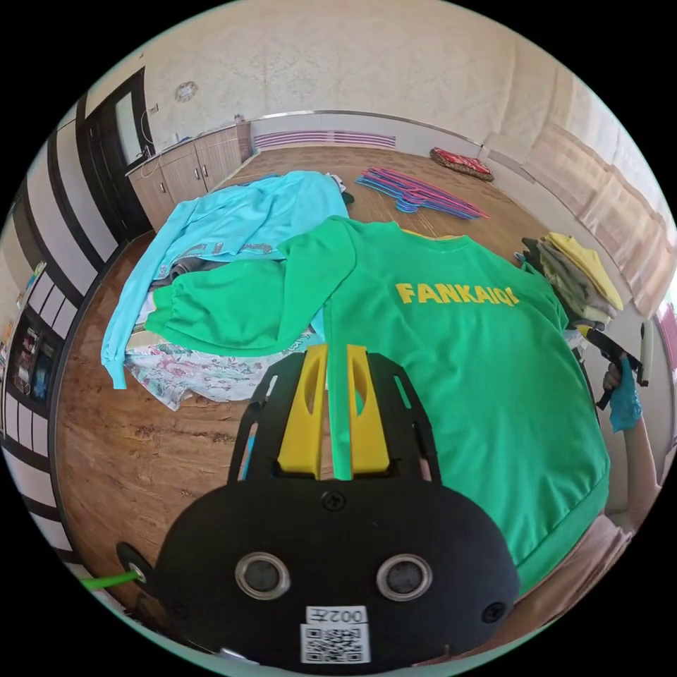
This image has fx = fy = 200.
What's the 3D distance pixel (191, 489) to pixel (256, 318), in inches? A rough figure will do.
Roughly 38 in.
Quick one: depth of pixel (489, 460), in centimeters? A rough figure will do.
Roughly 19 cm.
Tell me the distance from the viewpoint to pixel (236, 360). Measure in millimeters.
Roughly 365 mm.
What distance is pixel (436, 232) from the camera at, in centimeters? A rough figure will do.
Roughly 53 cm.
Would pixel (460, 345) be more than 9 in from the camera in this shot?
Yep.
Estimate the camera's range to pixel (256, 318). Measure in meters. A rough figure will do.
Roughly 0.32 m.
